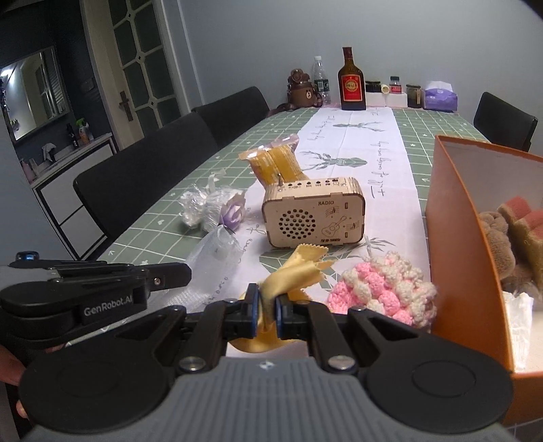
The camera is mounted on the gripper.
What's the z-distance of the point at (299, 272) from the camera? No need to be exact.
Roughly 13 cm
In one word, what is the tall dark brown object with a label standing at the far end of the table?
Bottle
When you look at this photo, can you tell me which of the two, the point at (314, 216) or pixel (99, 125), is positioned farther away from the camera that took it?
Pixel (99, 125)
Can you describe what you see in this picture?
Your black gripper is in front of a table with a green and white covering, which holds crumpled items, a speckled brown block and several bottles, with dark chairs around it and an open cardboard box of plush items on the right.
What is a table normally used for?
A table is normally used for holding things, such as food and dishes, at a convenient height.
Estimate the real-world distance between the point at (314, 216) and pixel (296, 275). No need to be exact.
Roughly 16 cm
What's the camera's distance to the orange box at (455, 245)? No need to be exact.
Roughly 17 cm
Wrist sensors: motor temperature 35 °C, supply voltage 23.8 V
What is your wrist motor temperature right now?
My wrist motor temperature is 35 °C.
